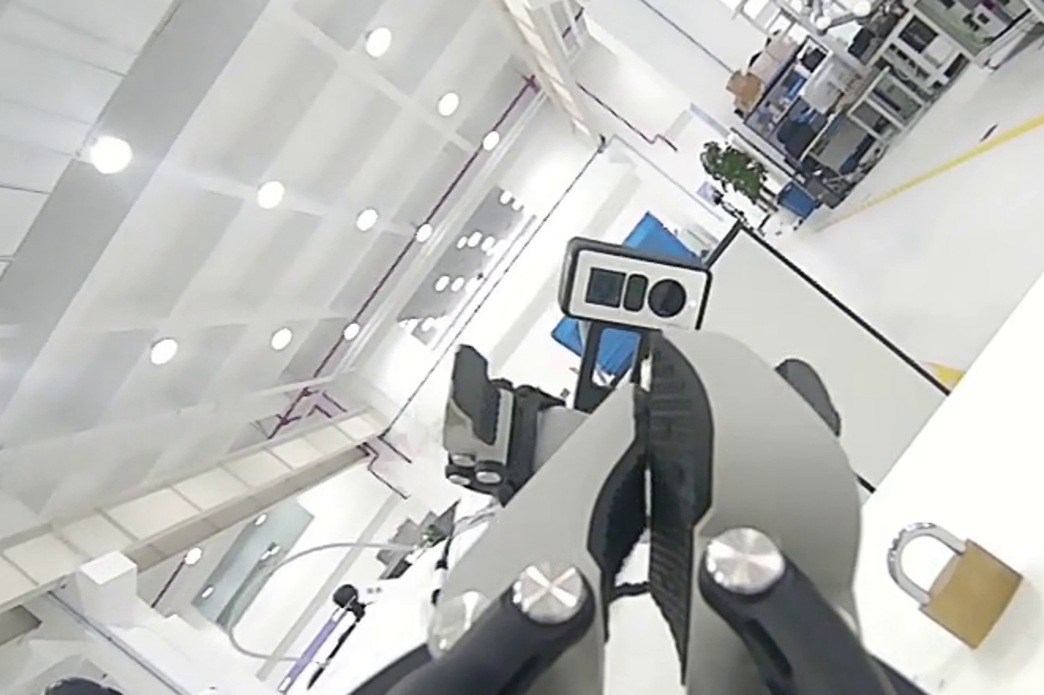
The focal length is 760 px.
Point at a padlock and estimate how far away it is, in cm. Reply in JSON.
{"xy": [975, 586], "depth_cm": 36.4}
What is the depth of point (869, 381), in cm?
235.3
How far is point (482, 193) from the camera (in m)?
6.846
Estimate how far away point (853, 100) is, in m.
5.722
